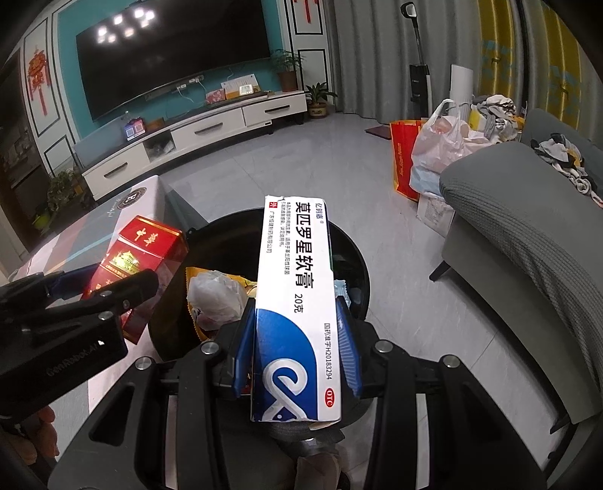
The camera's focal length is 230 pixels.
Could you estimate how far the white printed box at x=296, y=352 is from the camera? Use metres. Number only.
0.097
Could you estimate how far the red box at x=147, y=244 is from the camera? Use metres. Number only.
0.147
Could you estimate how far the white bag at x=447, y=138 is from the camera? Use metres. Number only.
0.563
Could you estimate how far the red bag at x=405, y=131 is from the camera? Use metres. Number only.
0.809
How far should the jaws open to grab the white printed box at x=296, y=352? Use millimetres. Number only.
39
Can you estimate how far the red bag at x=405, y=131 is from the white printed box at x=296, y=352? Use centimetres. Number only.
98.6
